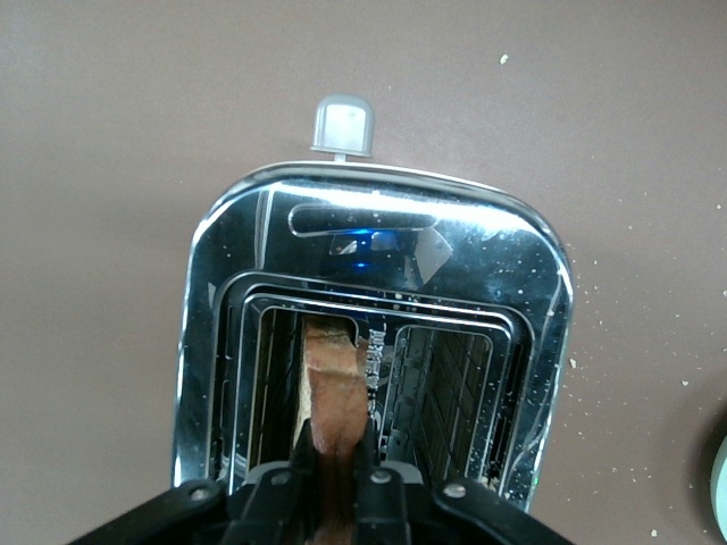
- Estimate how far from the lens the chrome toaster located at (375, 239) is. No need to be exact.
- Approximately 16 centimetres.
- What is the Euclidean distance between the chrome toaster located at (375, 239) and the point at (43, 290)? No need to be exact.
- Approximately 33 centimetres.
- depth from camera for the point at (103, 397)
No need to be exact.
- Approximately 37 centimetres.
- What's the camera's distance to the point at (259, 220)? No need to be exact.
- Approximately 15 centimetres.
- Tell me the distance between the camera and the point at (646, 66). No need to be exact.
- Approximately 32 centimetres.
